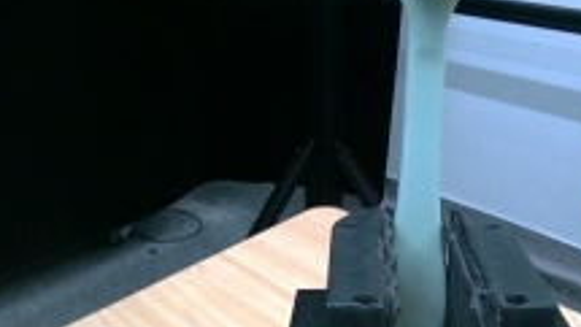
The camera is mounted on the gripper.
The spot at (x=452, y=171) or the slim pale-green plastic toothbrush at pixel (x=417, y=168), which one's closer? The slim pale-green plastic toothbrush at pixel (x=417, y=168).
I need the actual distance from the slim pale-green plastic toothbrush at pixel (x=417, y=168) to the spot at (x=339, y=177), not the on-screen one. 1.61 m.
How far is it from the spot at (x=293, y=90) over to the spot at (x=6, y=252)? 0.82 m.
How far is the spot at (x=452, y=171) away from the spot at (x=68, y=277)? 1.13 m.
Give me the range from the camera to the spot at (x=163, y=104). 1.55 m.
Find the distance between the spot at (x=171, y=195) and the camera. 1.67 m.
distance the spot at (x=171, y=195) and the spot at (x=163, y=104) 0.27 m.
